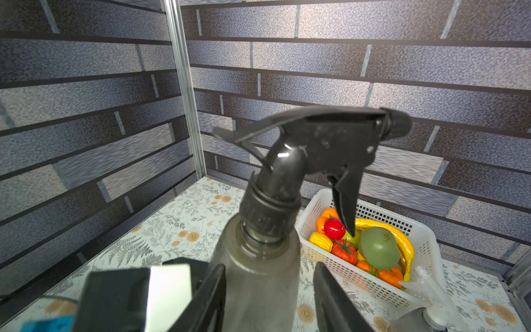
(1) Looking at this frame, how far are the fingertips from the bottle @ (432, 318) (cm)? Round it.
Solution: Around 41 cm.
